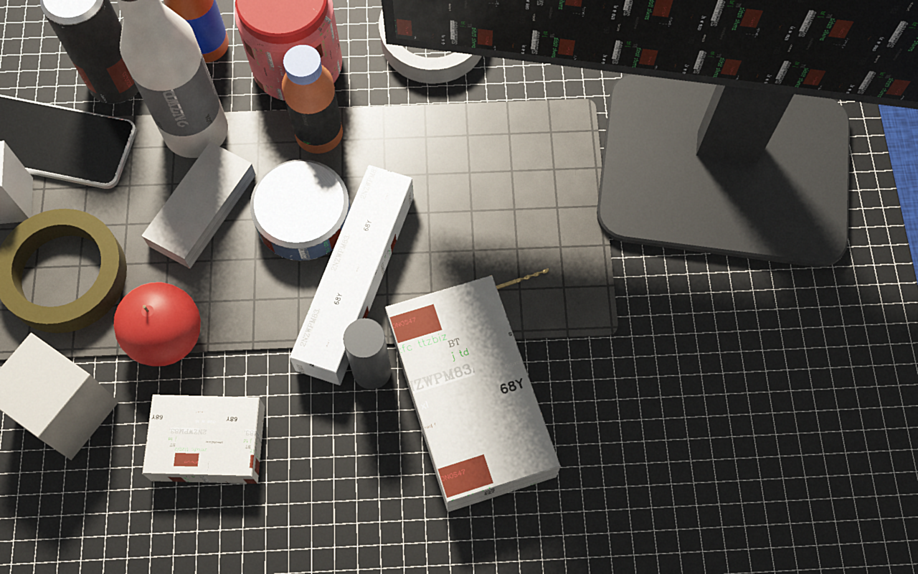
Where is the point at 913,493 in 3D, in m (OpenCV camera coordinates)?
(0.369, 0.167, 0.898)

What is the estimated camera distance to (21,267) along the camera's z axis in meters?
0.96

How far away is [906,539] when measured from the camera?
885 mm

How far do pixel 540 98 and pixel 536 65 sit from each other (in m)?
0.04

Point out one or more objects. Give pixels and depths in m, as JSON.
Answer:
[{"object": "box", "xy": [471, 393], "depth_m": 0.882}, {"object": "block", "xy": [199, 204], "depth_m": 0.965}]

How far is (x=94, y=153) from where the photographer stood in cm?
99.9

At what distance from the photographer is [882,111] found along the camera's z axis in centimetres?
174.5

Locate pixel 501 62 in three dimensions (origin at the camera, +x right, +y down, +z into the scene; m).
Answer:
(0.040, -0.212, 1.047)

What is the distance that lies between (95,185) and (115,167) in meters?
0.02

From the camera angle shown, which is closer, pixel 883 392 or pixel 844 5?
pixel 844 5

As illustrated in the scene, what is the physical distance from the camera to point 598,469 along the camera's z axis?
0.91 m

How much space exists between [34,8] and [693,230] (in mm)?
661

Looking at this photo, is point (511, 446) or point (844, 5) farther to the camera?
point (511, 446)

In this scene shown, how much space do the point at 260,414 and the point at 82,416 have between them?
0.458ft

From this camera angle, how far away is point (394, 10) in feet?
2.75

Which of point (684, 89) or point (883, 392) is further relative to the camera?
point (684, 89)

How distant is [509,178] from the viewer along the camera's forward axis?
999mm

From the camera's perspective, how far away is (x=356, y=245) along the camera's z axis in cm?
93.5
